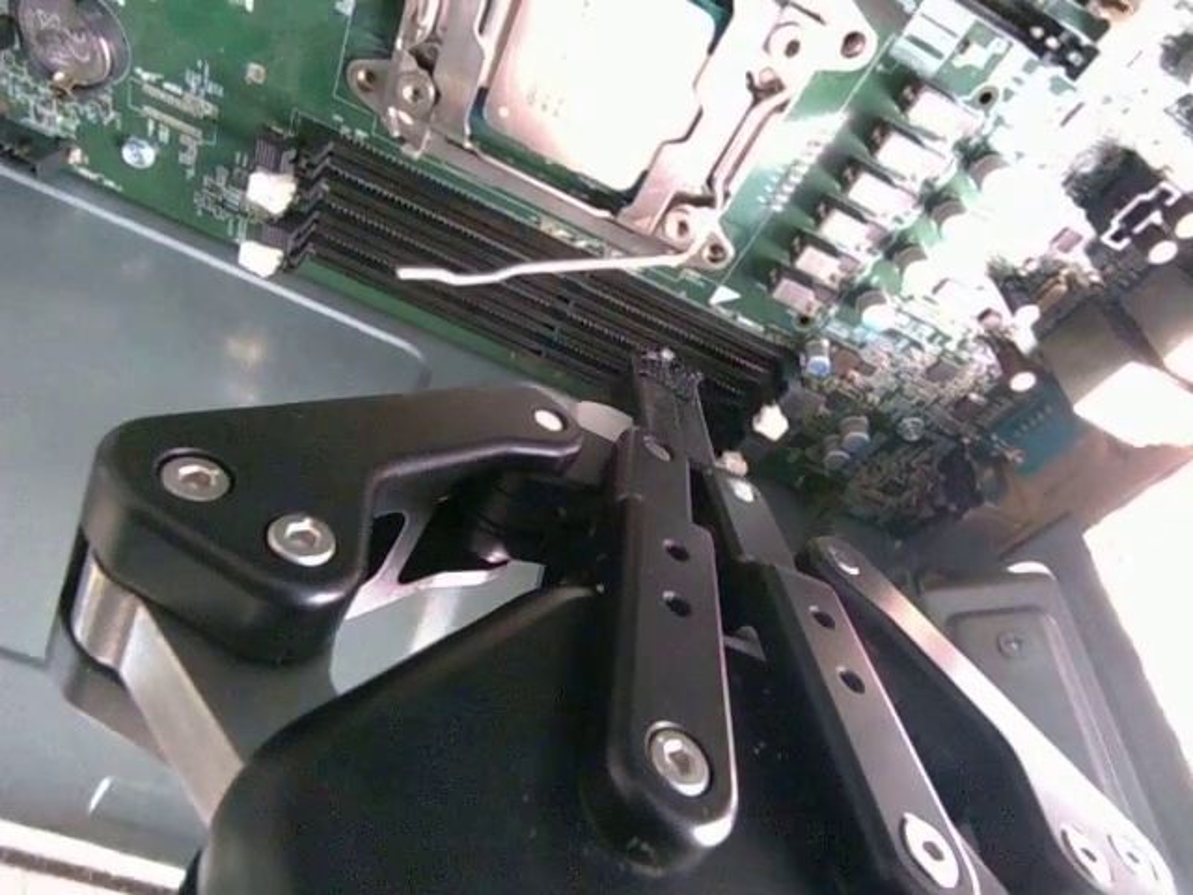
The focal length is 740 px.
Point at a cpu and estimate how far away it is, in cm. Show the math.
Pixel: (595, 82)
Opposite edges: (508, 41), (694, 112)
Span in pixels = sqrt((694 - 508)^2 + (112 - 41)^2) = 199 px
Actual span ≈ 4.3 cm
Depth = focal length * actual span / span in pixels = 740 * 4.3 / 199 = 16.0 cm
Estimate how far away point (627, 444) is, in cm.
11.8
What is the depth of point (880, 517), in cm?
25.2
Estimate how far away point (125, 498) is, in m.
0.07
